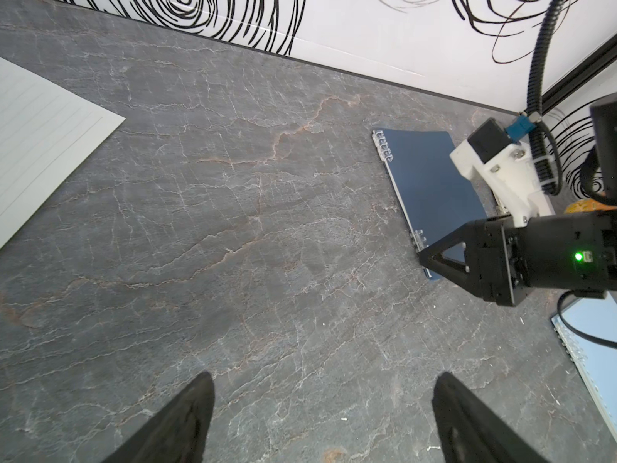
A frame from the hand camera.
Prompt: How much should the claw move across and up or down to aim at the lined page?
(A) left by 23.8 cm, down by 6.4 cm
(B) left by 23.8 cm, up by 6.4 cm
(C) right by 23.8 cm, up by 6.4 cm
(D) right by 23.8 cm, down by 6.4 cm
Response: B

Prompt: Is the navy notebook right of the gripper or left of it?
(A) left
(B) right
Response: B

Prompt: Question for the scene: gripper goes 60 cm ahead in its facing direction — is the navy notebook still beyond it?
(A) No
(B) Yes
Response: A

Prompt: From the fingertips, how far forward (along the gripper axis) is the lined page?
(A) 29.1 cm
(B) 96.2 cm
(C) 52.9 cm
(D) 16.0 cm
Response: D

